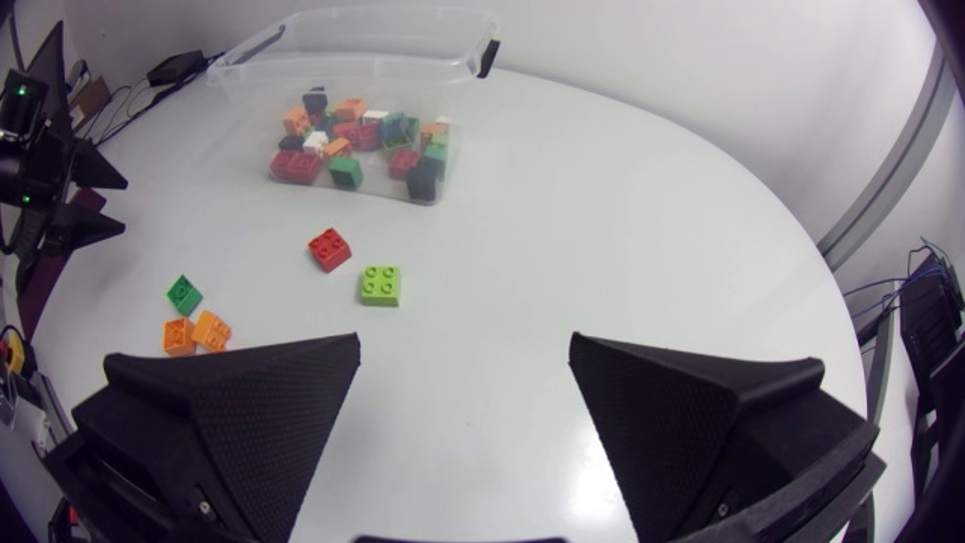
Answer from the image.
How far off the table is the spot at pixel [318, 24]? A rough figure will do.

16 cm

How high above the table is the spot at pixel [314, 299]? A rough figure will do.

0 cm

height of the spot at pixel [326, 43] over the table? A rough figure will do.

13 cm

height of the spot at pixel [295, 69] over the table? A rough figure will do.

17 cm

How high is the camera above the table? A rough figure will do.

28 cm

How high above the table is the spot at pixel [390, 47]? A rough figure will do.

12 cm

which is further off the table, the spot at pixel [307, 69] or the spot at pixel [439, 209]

The spot at pixel [307, 69]

